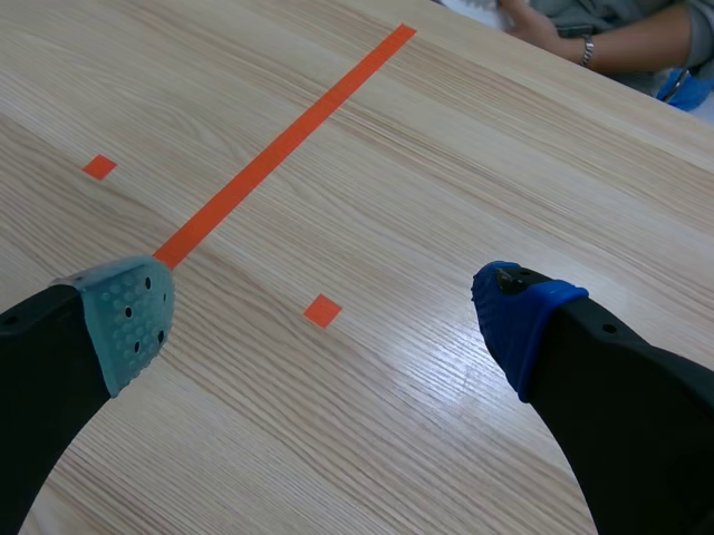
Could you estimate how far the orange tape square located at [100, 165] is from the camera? 34.9 cm
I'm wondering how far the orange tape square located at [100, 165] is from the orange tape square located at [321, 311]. 21.8 cm
